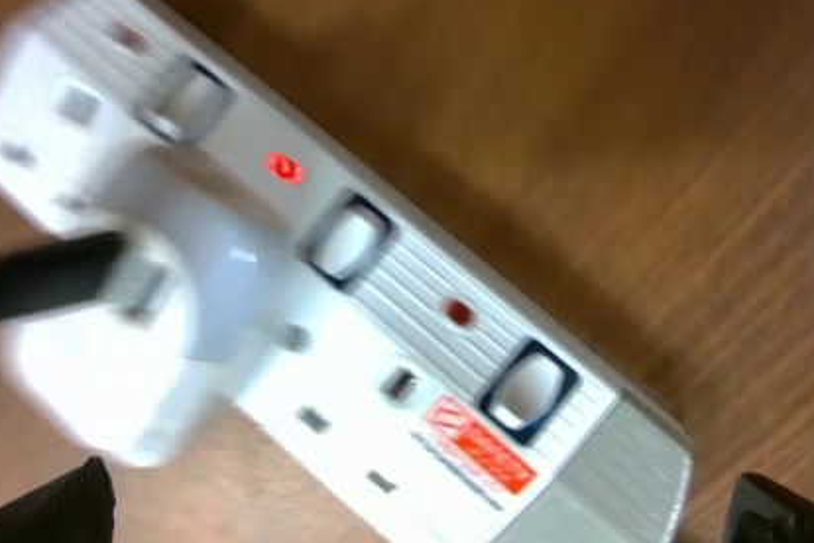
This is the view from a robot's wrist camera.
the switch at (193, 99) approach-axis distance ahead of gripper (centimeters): 9
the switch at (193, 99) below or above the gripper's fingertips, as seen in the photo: above
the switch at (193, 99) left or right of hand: left
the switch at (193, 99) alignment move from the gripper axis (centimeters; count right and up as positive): [-6, 4]
